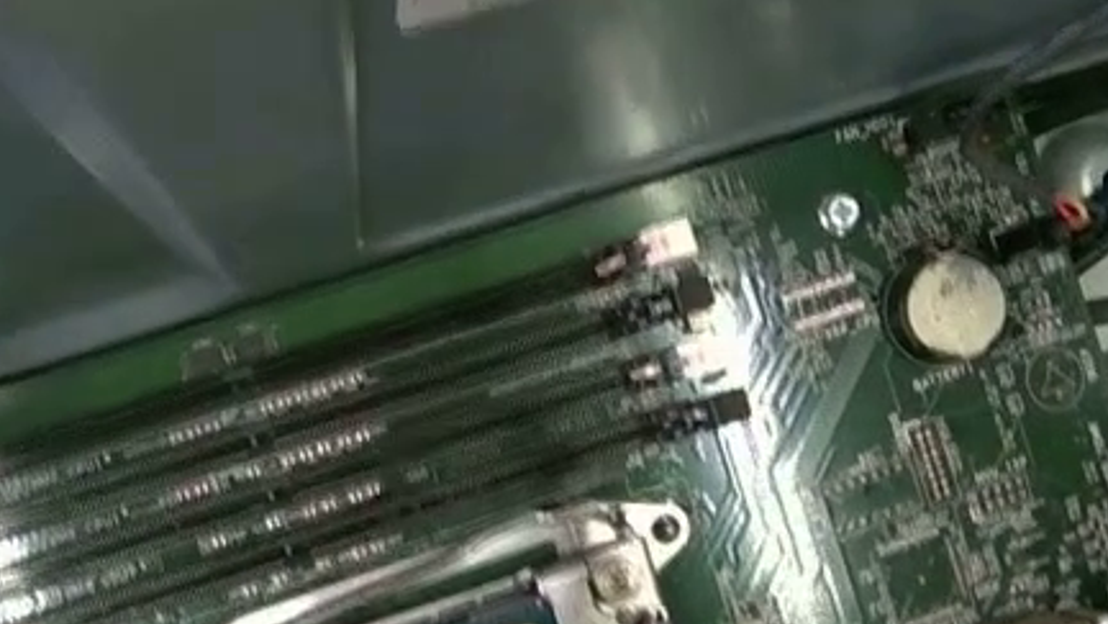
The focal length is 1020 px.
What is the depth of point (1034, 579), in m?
0.198
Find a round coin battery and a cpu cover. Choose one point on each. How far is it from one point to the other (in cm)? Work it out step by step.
Round coin battery: pixel (942, 306), depth ~ 19.2 cm
Cpu cover: pixel (601, 553), depth ~ 18.5 cm
Difference across the image ~ 8.0 cm
Depth difference = 19.2 - 18.5 = 0.7 cm
Total distance = sqrt(difference across the image**2 + depth difference**2) = sqrt(8.0**2 + 0.7**2) = 8.0 cm
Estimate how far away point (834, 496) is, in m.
0.195
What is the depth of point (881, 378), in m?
0.196
